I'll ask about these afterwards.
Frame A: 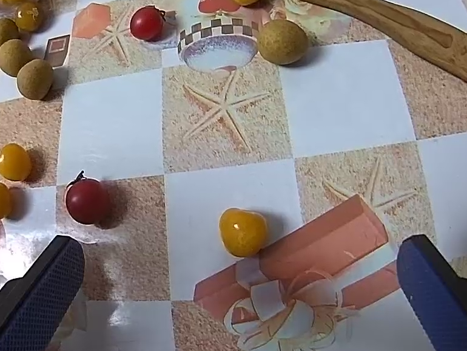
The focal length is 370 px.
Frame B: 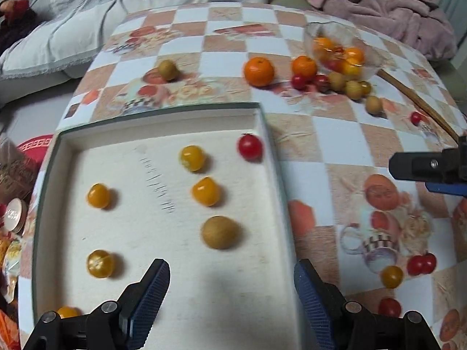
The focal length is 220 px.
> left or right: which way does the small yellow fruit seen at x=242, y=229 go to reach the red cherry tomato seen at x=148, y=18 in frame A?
left
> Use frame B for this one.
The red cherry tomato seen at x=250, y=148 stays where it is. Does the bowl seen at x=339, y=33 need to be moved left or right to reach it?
left
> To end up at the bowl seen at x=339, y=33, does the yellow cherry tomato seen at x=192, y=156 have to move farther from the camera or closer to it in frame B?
farther
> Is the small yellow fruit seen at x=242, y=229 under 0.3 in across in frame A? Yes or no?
no
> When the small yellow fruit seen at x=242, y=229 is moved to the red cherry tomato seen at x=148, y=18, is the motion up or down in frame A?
up
